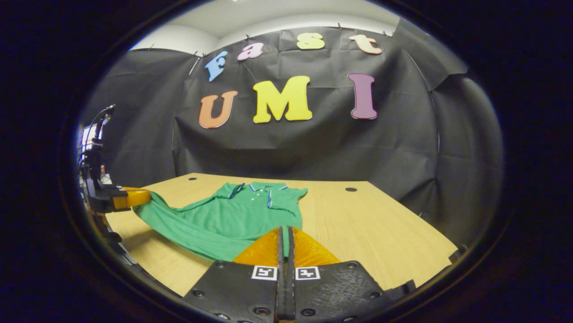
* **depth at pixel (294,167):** 80 centimeters.
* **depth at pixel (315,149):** 75 centimeters.
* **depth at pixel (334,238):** 28 centimeters.
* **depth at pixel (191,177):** 76 centimeters.
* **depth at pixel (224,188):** 57 centimeters.
